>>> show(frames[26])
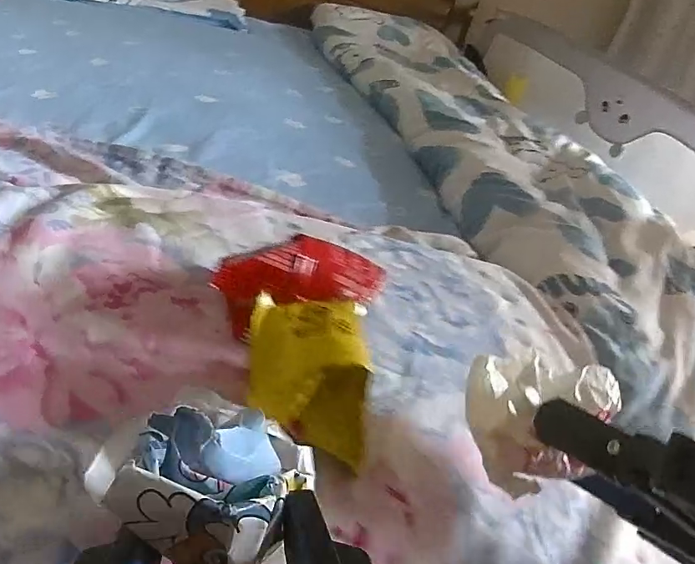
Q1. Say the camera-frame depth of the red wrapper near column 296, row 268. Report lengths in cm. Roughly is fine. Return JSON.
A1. {"result_cm": 23}

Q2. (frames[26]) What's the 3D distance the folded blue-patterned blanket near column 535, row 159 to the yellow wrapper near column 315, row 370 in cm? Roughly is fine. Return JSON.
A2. {"result_cm": 100}

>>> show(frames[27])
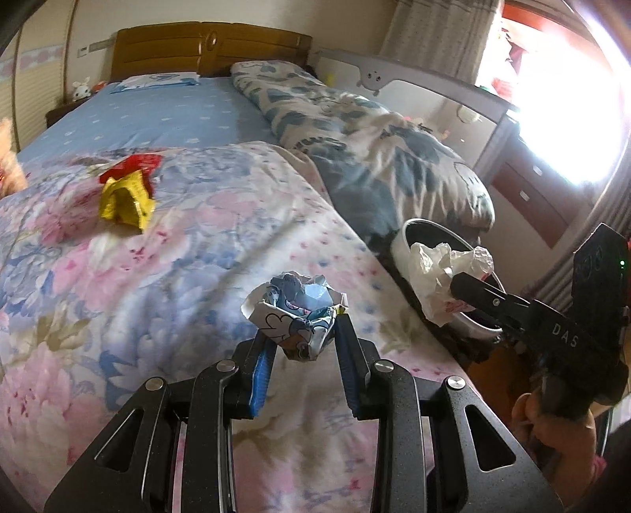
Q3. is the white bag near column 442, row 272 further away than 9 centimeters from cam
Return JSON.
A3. {"result": true}

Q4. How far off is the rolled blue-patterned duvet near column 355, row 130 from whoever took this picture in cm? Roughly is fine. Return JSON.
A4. {"result_cm": 55}

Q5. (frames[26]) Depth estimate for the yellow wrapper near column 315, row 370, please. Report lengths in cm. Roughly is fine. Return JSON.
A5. {"result_cm": 18}

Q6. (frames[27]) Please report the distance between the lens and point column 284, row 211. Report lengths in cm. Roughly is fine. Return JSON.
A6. {"result_cm": 29}

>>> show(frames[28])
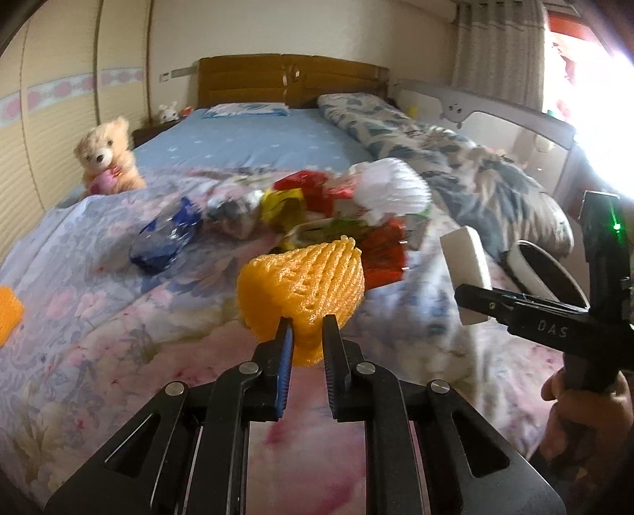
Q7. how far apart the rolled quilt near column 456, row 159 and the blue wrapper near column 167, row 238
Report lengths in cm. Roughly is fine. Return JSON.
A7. {"result_cm": 77}

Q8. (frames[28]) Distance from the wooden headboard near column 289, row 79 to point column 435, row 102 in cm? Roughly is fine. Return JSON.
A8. {"result_cm": 126}

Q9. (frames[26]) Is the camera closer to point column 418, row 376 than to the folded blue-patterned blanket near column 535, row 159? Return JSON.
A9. {"result": true}

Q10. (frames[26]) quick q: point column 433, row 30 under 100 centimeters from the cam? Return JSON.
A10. {"result": false}

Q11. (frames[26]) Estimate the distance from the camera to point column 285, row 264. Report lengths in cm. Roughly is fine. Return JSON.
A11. {"result_cm": 23}

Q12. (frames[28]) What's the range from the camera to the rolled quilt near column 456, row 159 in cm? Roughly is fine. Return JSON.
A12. {"result_cm": 60}

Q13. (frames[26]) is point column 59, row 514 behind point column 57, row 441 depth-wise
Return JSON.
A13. {"result": false}

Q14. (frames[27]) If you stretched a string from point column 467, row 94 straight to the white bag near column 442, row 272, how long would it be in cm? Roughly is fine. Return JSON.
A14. {"result_cm": 102}

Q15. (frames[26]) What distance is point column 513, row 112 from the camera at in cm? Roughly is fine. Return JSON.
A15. {"result_cm": 134}

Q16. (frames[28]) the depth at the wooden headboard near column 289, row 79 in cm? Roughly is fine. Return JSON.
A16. {"result_cm": 175}

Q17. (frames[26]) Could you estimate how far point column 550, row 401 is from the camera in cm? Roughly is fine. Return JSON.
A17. {"result_cm": 19}

